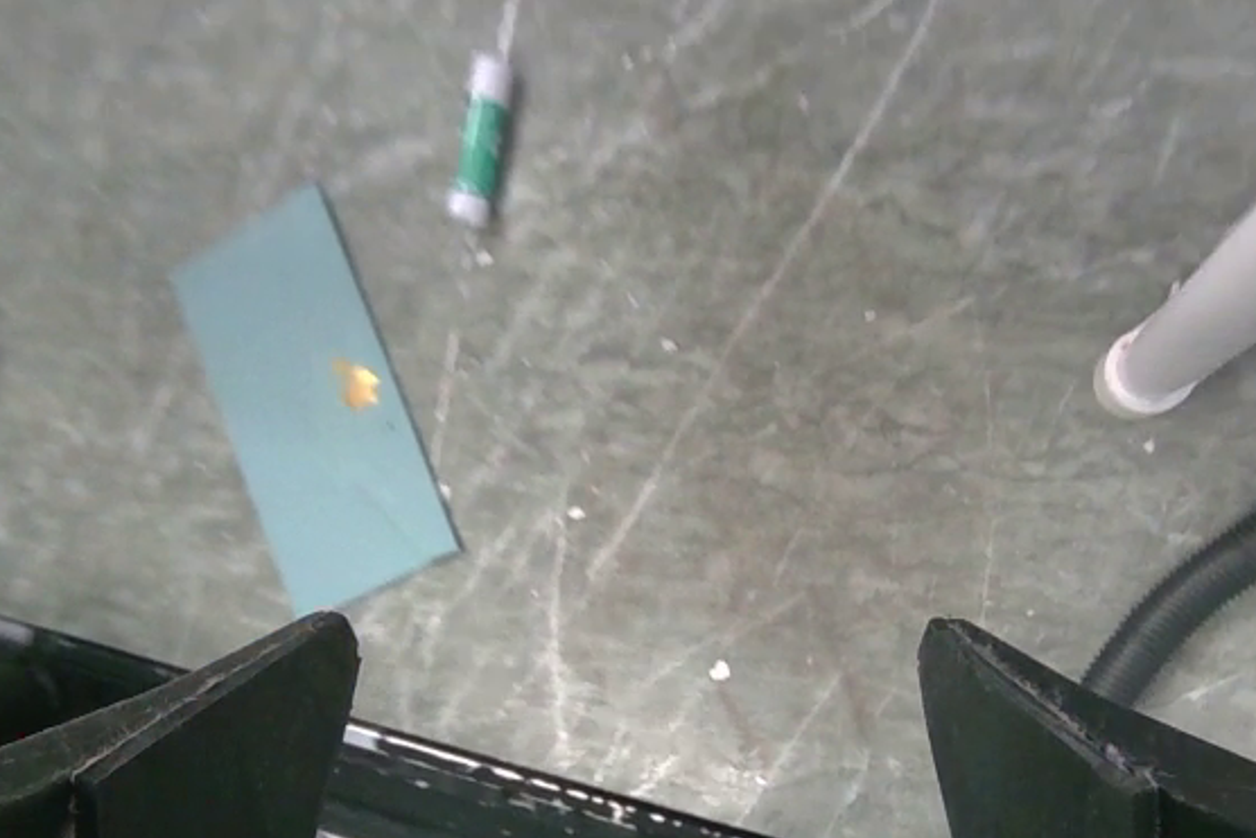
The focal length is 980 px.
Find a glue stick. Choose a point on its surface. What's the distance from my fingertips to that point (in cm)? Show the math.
Where the fingertips would meet: pixel (637, 634), depth ≈ 14.9 cm
Glue stick: pixel (486, 107), depth ≈ 49.5 cm
Ahead = object depth - fingertip depth = 49.5 - 14.9 = 34.6 cm
Right of the fingertips ≈ -9.0 cm
Down from the fingertips ≈ -22.3 cm
Total distance = √(ahead² + right² + down²) = √(34.6² + (-9.0)² + (-22.3)²) = 42.1 cm
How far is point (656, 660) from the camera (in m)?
0.48
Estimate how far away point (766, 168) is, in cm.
47.1
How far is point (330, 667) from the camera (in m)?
0.14
